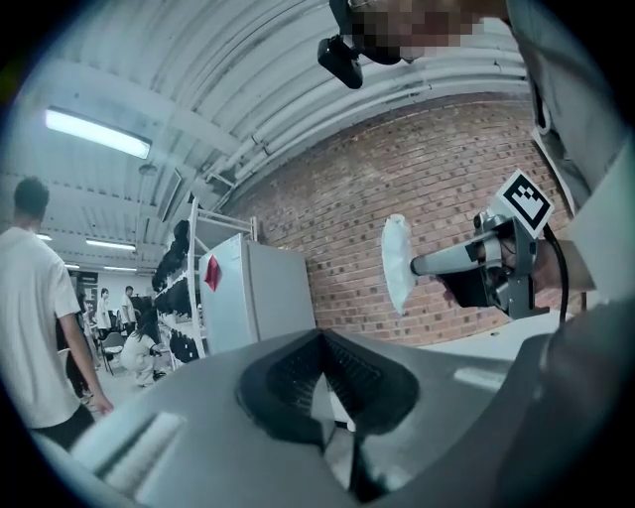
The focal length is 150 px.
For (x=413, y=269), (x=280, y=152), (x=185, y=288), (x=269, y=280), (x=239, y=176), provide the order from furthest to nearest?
(x=239, y=176), (x=280, y=152), (x=185, y=288), (x=269, y=280), (x=413, y=269)

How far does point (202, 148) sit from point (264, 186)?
92.2 centimetres

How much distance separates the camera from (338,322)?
0.98m

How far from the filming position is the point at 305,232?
118.9 cm

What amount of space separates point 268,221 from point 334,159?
33.19 inches

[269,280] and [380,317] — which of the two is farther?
[380,317]

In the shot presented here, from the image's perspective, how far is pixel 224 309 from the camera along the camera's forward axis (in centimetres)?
63.7

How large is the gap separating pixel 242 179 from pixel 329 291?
147.0cm

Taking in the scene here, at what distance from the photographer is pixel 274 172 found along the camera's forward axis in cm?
147.3

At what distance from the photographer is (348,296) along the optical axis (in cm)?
97.1

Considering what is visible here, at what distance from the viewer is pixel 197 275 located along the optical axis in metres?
0.88

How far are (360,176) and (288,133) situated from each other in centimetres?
73.4

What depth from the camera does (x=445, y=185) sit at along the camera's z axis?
0.72m

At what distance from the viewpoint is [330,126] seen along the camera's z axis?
108.8 centimetres

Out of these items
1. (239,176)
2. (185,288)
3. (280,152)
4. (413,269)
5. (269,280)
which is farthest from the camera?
(239,176)

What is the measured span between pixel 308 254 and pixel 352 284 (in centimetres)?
41.2

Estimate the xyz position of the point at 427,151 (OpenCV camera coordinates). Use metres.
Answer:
(0.754, -0.718, 0.780)

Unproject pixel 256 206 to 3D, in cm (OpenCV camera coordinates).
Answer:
(-69.0, -52.6, 154.3)

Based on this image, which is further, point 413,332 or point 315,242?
point 315,242

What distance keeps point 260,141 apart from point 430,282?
5.449 feet

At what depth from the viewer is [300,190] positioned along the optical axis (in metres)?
1.26

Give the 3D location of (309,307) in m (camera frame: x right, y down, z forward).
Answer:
(-0.066, 0.361, 0.982)

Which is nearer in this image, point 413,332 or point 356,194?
point 413,332
